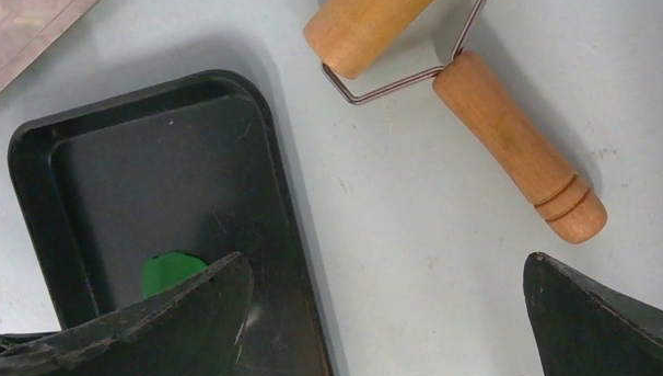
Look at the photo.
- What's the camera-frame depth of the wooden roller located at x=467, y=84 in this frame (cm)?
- Roughly 23.4 cm from the viewpoint.
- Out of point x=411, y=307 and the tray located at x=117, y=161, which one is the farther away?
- The tray located at x=117, y=161 is further away.
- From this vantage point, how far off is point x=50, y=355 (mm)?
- I'd say 80 mm.
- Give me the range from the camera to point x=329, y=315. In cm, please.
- It's 33.2 cm away.
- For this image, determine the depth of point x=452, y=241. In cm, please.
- About 28.4 cm from the camera.
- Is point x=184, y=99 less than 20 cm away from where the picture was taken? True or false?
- False
